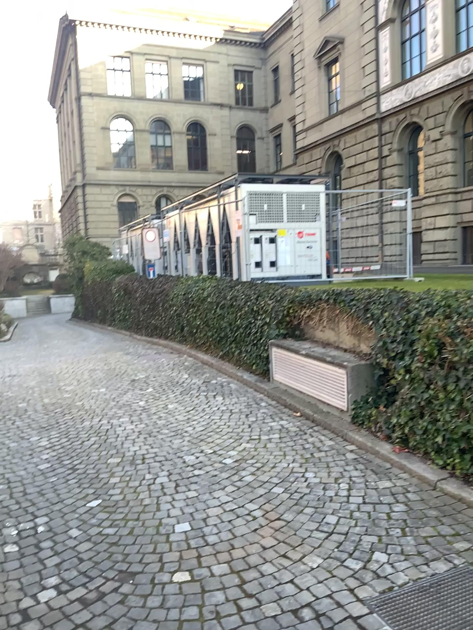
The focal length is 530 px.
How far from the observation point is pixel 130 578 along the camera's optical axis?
9.09ft

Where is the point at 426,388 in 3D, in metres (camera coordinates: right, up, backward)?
(1.44, -0.61, -3.96)

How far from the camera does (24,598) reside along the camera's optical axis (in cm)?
265

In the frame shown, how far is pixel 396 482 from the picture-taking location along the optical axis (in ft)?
12.0

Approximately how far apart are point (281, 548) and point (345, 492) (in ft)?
2.61

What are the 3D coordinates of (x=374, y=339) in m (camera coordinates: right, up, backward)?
(1.27, -0.29, -4.82)

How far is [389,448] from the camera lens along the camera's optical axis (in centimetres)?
422

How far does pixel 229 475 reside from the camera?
400 cm

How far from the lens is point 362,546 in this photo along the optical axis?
2.92 m

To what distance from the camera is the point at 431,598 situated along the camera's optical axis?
2.48 meters

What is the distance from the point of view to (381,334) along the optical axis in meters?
4.69

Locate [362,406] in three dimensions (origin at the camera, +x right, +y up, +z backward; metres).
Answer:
(1.14, -0.89, -4.74)

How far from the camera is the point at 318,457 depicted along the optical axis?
4.22 meters

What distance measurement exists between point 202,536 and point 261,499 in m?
0.57
